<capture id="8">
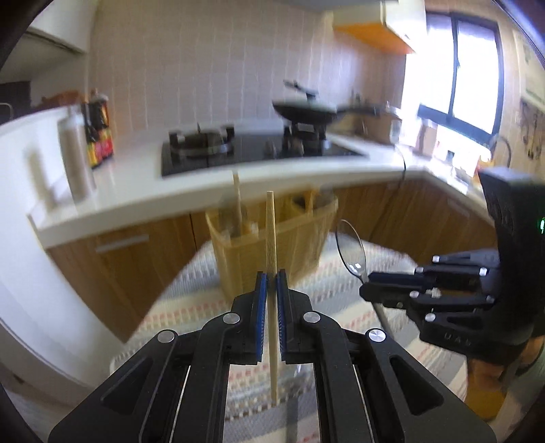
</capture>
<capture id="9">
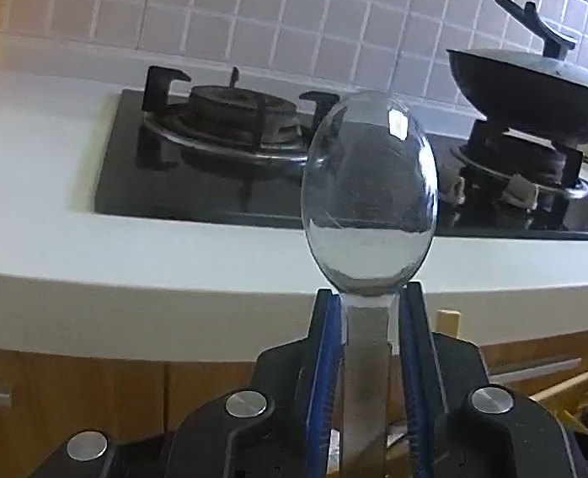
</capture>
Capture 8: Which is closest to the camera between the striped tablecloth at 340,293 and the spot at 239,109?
The striped tablecloth at 340,293 is closest.
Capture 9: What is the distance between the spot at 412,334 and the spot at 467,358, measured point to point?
About 13 millimeters, straight-line.
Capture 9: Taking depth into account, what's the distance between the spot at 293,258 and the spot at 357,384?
That's roughly 212 millimeters.
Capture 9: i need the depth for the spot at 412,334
Maybe 100 millimeters.
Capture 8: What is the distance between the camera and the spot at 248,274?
That's 272 millimeters.
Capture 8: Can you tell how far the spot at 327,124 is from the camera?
Its depth is about 721 millimeters.
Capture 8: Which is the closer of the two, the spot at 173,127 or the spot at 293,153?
Should be the spot at 293,153.
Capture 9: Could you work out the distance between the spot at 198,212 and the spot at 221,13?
It comes to 519 millimeters.
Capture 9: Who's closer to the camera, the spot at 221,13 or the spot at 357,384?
Should be the spot at 357,384.
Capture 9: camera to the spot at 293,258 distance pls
Around 332 millimeters.
